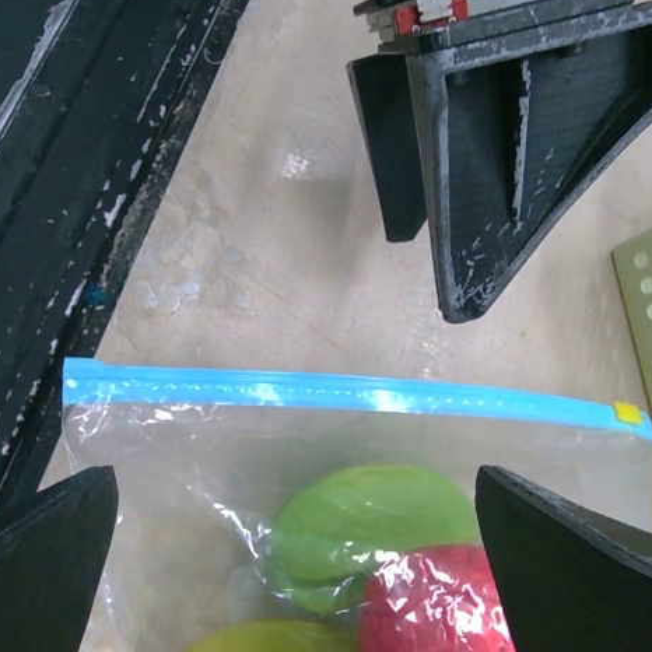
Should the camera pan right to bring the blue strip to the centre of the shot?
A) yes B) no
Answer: B) no
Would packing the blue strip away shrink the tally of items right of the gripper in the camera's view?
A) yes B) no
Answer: B) no
